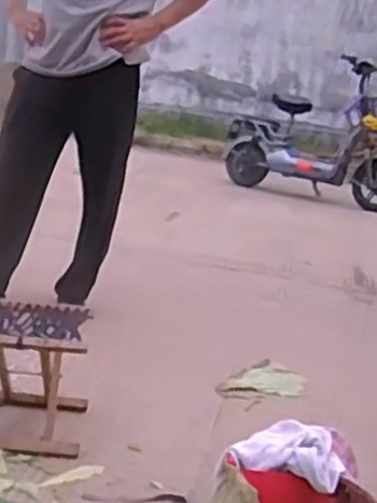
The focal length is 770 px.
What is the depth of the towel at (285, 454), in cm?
149.2
